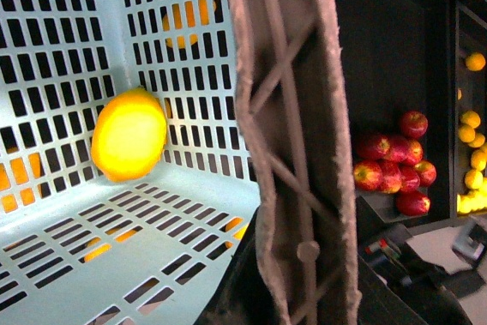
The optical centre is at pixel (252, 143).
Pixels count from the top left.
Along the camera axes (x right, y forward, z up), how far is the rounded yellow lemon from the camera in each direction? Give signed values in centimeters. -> (-10.1, 28.3, 0.7)
